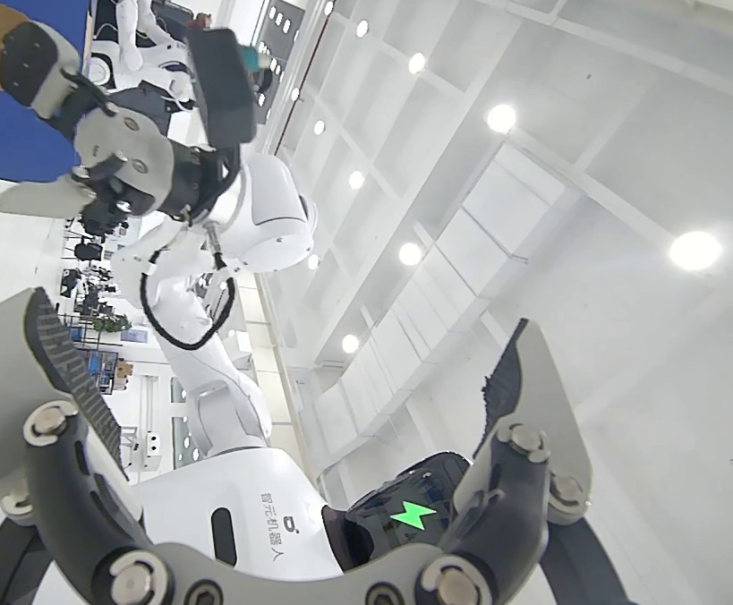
### Check whether the spot at pixel [294, 97] lies at a greater depth than the spot at pixel [718, 457]. (Y/N)
Y

### Please estimate how far the spot at pixel [345, 5] lies from the spot at pixel [718, 457]. In meters, please.
7.86 m

### What's the camera depth reading for the spot at pixel [514, 556], in meters?
0.07 m

### Give me the direct distance from the spot at pixel [251, 20] to the spot at pixel [514, 556]. In meters, please.
8.49 m

### How far is it from the spot at pixel [294, 97] over to the spot at pixel [670, 129], in meters?
6.00 m

### camera to the spot at pixel [251, 20] distance pls
In meters, please.
6.83 m

